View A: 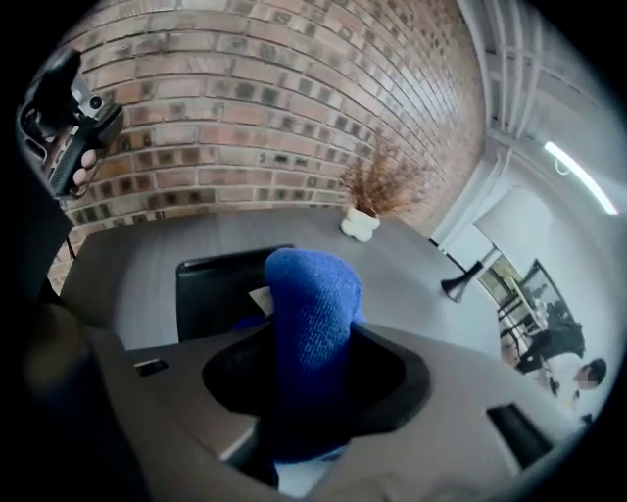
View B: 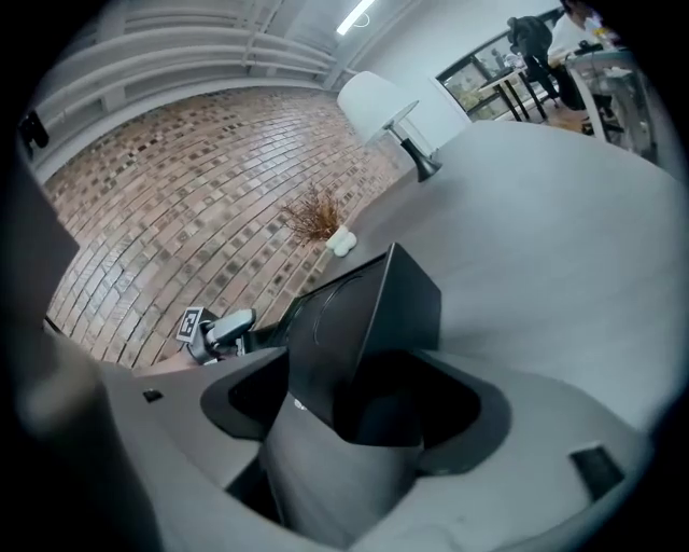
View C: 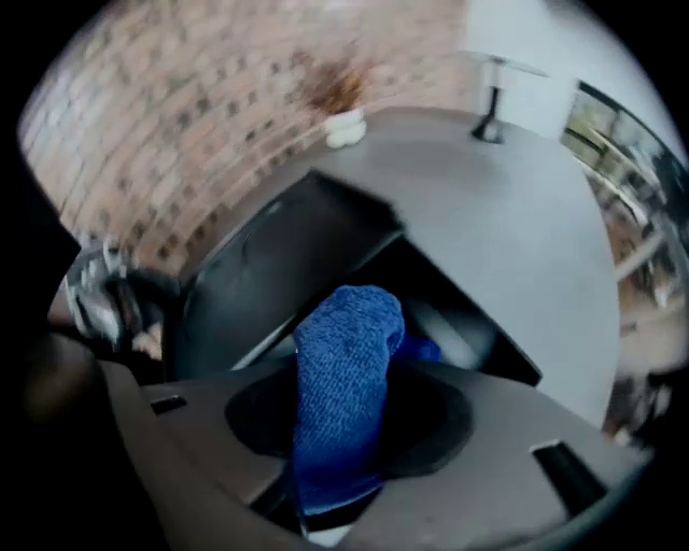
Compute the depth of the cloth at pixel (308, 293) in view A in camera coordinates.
About 79 mm from the camera.
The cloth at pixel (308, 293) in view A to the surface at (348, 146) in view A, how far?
Looks like 635 mm.
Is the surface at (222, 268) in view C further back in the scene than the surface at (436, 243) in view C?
no
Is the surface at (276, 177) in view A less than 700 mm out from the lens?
yes
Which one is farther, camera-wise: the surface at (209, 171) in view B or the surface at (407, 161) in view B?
The more distant is the surface at (407, 161) in view B.
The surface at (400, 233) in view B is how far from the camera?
The camera is 347 mm from the surface at (400, 233) in view B.
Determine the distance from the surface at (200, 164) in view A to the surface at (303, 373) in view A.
Approximately 513 mm.
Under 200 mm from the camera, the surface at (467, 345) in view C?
yes
